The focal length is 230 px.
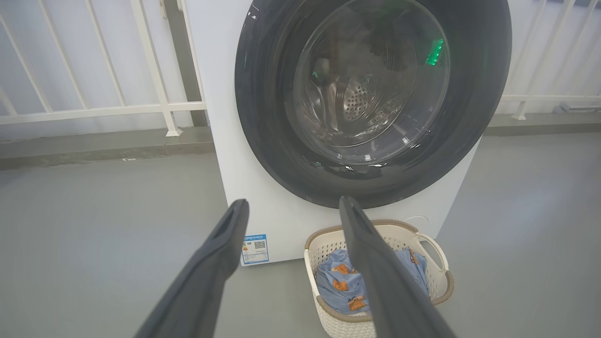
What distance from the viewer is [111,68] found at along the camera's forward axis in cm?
93.3

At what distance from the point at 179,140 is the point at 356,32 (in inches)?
39.07

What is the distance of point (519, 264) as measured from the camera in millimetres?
599

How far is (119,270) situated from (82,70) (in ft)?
2.890

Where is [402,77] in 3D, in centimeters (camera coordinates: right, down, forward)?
(19.9, -16.6, 44.3)

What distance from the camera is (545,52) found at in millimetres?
1232

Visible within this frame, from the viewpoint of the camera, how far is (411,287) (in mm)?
62

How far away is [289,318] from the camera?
0.493m

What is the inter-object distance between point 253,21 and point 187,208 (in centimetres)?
69.0

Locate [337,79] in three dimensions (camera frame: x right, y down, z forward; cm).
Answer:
(7.1, -15.5, 42.7)

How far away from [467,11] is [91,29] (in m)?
1.242

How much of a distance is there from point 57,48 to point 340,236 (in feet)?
4.253

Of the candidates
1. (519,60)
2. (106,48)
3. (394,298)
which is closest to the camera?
(394,298)

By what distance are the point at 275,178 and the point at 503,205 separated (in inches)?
34.88

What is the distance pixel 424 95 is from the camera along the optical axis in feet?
1.494

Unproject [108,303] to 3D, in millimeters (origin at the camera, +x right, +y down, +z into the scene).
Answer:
(-438, 322, 509)

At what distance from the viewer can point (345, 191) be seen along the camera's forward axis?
473 millimetres

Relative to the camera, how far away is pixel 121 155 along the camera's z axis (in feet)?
3.567

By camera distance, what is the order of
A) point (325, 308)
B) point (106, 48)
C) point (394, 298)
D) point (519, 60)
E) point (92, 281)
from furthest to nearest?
point (519, 60) → point (106, 48) → point (92, 281) → point (325, 308) → point (394, 298)

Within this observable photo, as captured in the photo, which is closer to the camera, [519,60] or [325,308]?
[325,308]

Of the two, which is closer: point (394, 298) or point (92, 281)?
point (394, 298)

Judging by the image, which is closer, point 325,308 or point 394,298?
point 394,298

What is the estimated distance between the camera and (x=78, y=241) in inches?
26.37
